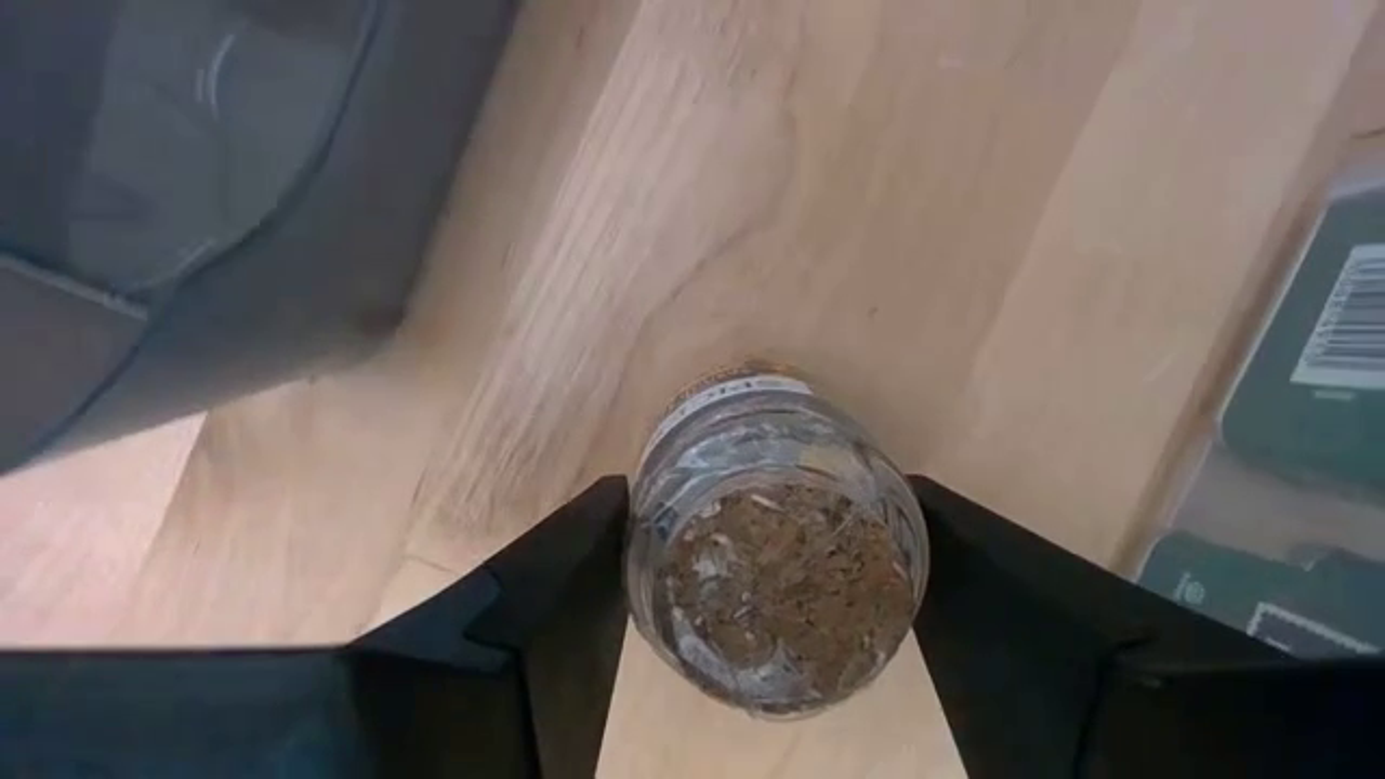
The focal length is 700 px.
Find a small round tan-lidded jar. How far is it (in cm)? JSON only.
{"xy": [775, 550], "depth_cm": 8.1}
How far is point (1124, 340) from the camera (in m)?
0.153
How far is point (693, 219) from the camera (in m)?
0.147
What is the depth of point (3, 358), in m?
0.133
